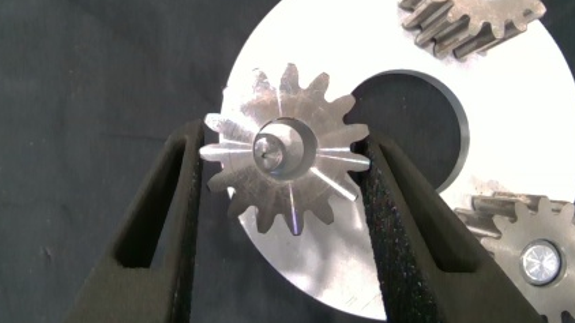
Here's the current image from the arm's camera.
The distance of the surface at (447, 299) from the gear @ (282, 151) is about 53 millimetres.
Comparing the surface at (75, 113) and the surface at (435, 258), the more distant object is the surface at (75, 113).
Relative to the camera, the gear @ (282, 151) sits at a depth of 114 millimetres.
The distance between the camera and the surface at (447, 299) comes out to 76 millimetres.
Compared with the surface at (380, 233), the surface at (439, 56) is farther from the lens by 71 millimetres.
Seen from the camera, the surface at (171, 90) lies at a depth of 173 millimetres.
